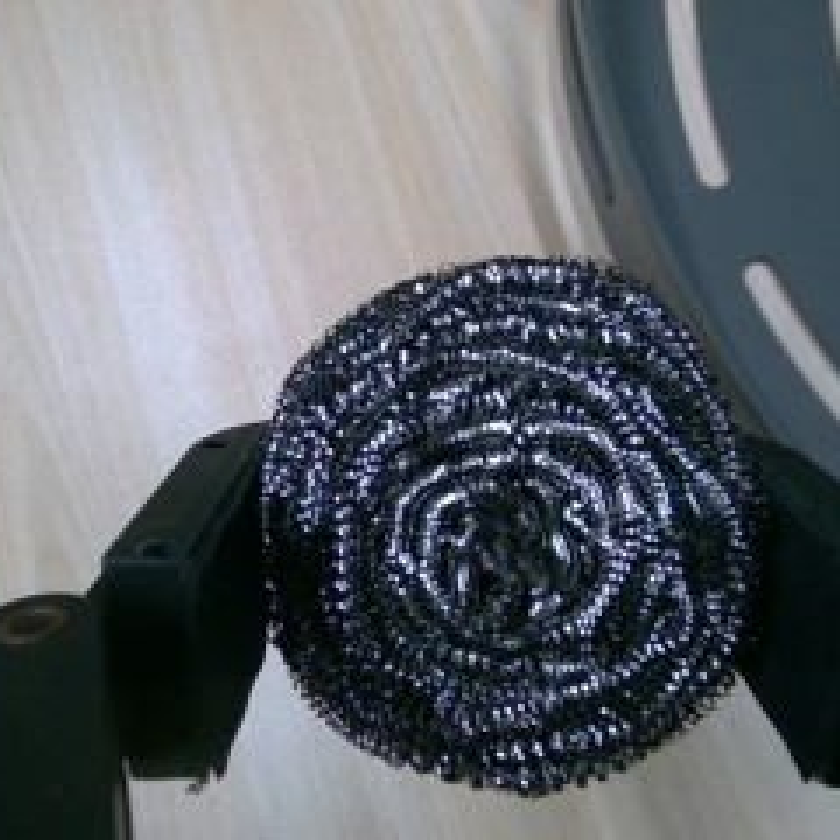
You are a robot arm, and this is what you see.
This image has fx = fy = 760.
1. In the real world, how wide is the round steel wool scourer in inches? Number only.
1.7
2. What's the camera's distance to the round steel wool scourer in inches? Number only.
2.6
